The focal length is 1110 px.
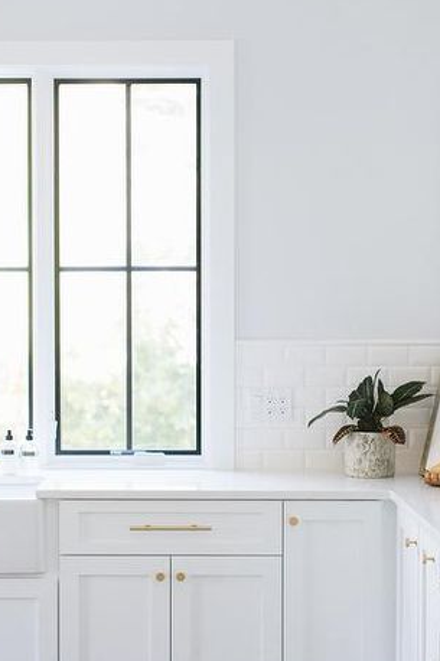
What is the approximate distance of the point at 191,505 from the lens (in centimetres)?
370

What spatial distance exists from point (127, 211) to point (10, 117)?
0.59 meters

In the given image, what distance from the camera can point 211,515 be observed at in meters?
3.70

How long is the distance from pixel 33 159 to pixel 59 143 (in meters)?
0.15

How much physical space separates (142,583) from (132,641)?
0.20m

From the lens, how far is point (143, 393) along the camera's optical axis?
438cm

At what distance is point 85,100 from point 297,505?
1830 mm

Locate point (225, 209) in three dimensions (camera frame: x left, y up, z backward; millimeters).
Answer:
(-21, 453, -4223)

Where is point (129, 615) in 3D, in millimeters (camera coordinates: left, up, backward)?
(303, -952, -3676)

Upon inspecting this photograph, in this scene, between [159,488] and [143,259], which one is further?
[143,259]

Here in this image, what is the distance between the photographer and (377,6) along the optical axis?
4256 millimetres

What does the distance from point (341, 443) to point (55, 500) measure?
1146 mm

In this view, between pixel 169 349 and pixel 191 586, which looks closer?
pixel 191 586

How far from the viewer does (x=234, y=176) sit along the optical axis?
4230 millimetres

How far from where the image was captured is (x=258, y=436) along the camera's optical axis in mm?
4236

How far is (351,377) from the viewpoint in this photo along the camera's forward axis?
4.24 m

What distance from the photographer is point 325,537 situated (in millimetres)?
3692

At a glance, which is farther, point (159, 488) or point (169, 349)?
point (169, 349)

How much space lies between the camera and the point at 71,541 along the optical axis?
3.68 metres

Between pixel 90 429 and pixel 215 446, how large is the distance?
52 centimetres

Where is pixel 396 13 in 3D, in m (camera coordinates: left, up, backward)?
(-0.66, 1.18, -4.25)
